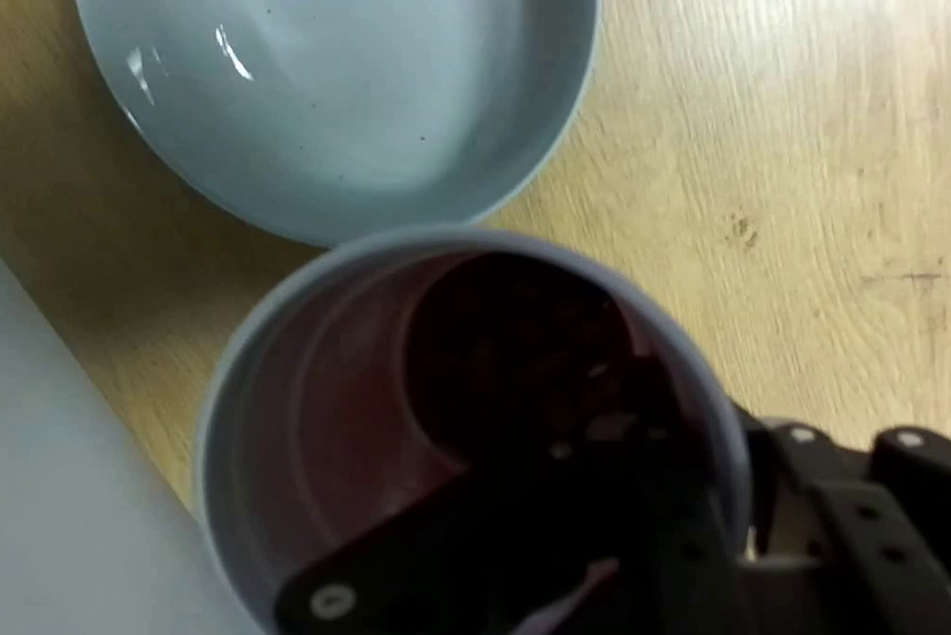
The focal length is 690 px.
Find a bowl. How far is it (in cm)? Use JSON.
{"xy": [364, 116], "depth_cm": 30.6}
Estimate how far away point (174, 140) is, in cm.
25.4
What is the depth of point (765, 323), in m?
0.376
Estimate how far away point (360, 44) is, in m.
0.294
